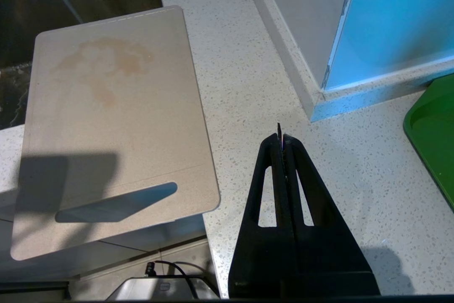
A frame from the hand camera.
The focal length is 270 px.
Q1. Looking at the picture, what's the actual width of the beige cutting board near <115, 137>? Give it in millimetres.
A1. Around 258 millimetres.

